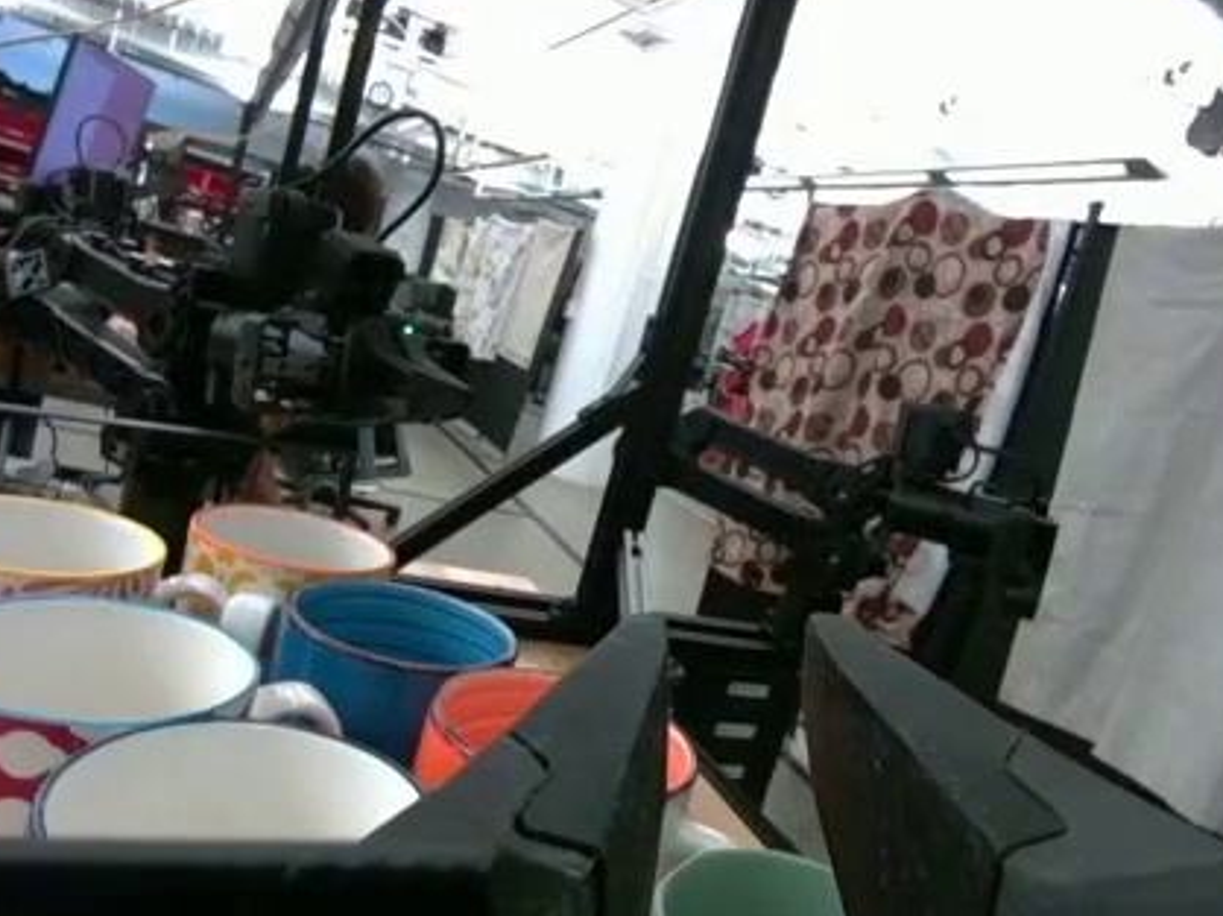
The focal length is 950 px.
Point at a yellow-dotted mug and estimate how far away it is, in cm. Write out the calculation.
Position in the image: (267, 548)
Edge pixels: (187, 538), (392, 570)
Size in pixels = √((392 − 187)² + (570 − 538)²) = 207 px
Physical size ≈ 8.1 cm
Distance from the camera = focal length × physical size / size in pixels = 950 × 8.1 / 207 = 37.2 cm
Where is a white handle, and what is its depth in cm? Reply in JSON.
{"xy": [299, 700], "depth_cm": 29.4}
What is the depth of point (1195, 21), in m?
3.807
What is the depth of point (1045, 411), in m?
2.577
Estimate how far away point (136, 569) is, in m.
0.327
